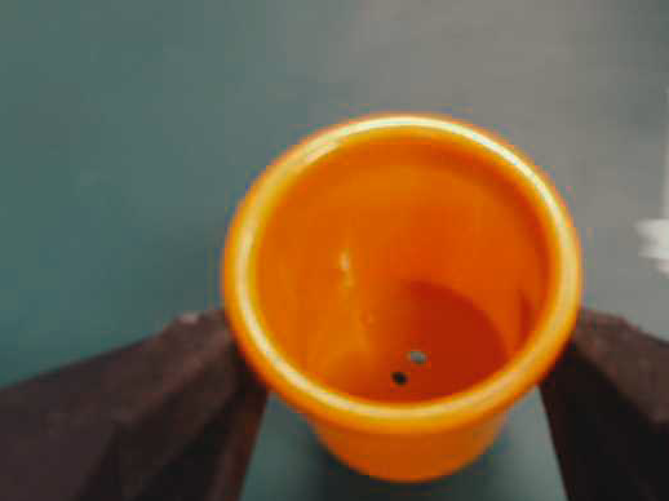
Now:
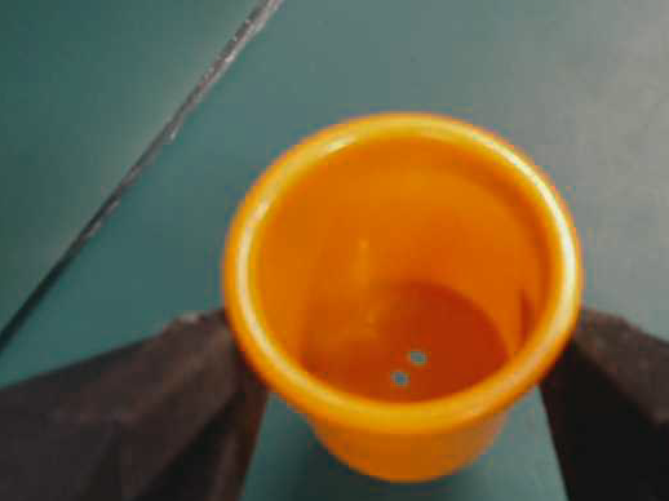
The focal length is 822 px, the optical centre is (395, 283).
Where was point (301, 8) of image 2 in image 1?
out of view
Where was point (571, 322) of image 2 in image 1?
moved
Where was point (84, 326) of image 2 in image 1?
out of view
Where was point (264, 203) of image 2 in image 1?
moved
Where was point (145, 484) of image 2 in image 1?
on the gripper
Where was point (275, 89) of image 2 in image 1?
out of view
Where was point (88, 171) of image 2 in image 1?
out of view
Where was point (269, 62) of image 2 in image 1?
out of view
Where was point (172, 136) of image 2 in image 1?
out of view
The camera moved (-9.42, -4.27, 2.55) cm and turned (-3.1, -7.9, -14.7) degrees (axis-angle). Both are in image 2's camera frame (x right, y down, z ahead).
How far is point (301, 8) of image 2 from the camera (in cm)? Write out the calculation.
In image 1: out of view, so can't triangulate
Estimated depth ≈ 28.6 cm
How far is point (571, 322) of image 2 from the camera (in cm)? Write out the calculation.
In image 1: it moved, so can't triangulate
Estimated depth ≈ 12.3 cm
